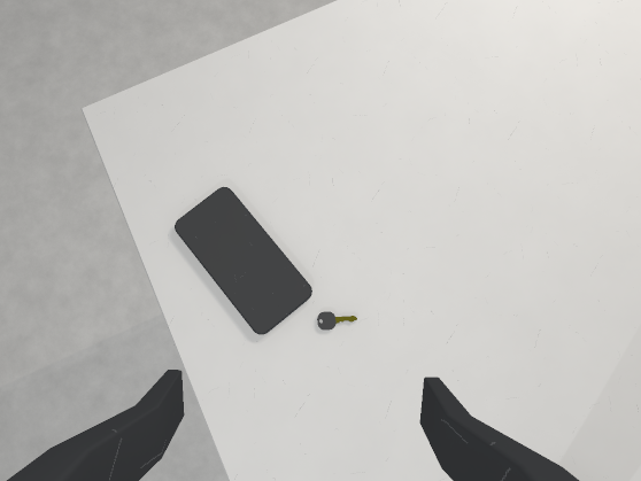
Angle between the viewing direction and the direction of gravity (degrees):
14
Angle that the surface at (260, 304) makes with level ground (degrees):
0
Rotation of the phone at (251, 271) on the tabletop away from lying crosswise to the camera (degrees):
50
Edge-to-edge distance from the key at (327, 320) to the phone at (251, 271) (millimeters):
19
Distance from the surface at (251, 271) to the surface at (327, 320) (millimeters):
95
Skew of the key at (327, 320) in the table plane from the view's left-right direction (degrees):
4
